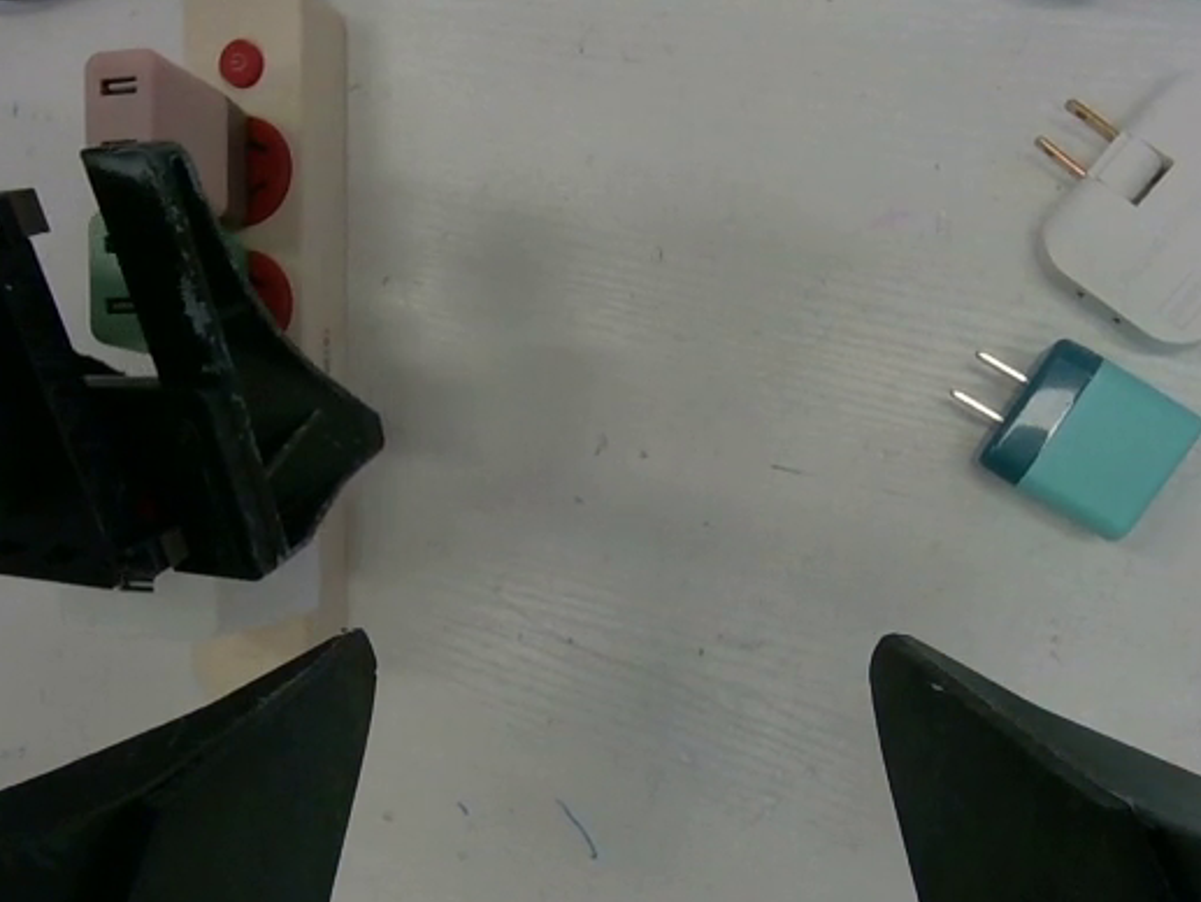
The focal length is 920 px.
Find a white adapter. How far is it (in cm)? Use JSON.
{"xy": [1190, 208], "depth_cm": 24.4}
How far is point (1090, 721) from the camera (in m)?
0.274
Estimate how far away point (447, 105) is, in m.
0.318
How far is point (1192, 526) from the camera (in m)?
0.262
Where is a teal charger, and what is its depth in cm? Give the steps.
Pixel: (1092, 440)
Edge pixels: (1030, 495), (1107, 362)
Apparent size = sqrt((1107 - 1030)^2 + (495 - 362)^2) = 154 px
Actual size ≈ 4.0 cm
Distance from the camera = focal length * actual size / apparent size = 920 * 4.0 / 154 = 23.9 cm
